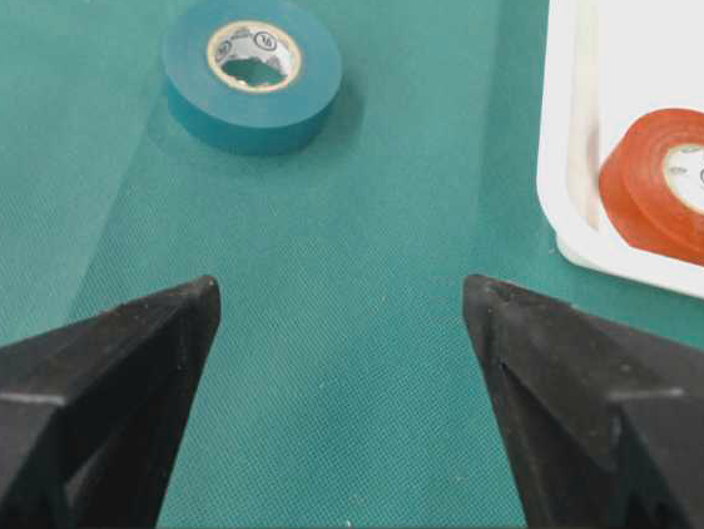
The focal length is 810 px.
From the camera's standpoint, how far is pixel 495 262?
320mm

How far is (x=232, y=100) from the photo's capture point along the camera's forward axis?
1.017ft

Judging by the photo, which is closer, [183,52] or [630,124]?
[183,52]

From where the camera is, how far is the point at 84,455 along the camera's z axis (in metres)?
0.09

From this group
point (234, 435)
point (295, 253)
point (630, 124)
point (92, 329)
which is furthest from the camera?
point (630, 124)

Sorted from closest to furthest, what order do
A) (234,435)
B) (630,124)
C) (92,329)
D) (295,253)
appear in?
(92,329), (234,435), (295,253), (630,124)

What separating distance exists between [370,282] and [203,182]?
0.07m

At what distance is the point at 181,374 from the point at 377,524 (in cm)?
14.8

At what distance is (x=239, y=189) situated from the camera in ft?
1.02

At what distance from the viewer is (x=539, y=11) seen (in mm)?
398

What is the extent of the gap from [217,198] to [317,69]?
68 millimetres

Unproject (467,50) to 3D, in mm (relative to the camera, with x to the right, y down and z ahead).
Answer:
(53, -98, 374)

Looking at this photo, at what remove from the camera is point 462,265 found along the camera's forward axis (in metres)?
0.32

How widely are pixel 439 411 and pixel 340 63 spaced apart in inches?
5.74

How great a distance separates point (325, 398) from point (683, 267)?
0.13m

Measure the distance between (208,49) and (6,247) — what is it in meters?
0.11

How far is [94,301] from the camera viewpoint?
10.90 inches

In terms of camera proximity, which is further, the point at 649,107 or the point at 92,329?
the point at 649,107

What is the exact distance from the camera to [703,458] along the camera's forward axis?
0.258 feet

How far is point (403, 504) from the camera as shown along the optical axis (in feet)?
0.87

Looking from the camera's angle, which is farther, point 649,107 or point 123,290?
point 649,107

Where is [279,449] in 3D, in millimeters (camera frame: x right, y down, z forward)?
(-23, 60, 265)

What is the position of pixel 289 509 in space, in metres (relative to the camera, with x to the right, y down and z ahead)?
(-0.020, 0.077, 0.256)
